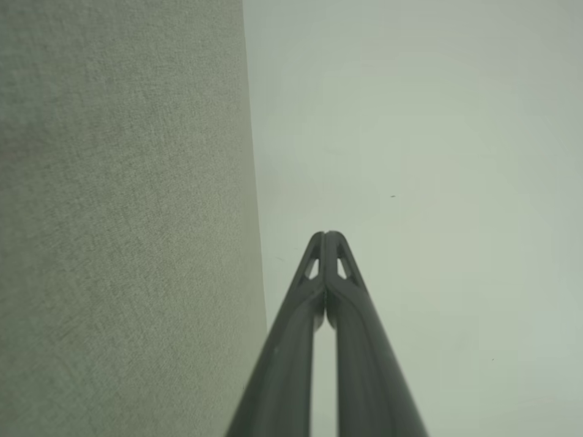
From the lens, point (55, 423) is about 5.3 in away.
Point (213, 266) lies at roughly 10.1 in from the camera.
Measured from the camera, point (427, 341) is 28.9 in away.
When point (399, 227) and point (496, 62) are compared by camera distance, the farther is point (399, 227).
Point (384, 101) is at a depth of 19.9 in.
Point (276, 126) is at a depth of 21.9 in.
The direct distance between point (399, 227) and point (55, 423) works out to 23.2 in.
